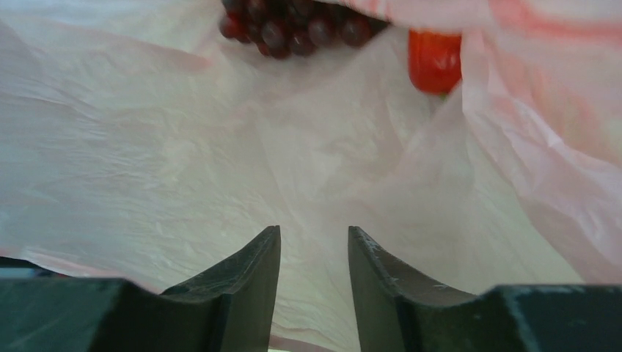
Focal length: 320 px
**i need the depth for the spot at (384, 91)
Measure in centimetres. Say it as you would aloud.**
twenty-one centimetres

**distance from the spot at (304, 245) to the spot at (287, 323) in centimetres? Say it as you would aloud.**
five centimetres

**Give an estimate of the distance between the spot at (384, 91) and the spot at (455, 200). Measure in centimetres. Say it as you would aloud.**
eight centimetres

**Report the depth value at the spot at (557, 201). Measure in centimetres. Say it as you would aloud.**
fifteen centimetres

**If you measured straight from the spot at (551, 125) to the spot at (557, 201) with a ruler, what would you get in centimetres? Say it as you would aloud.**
four centimetres

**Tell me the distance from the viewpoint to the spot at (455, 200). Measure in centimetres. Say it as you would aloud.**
seventeen centimetres

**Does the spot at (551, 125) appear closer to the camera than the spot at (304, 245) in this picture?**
yep

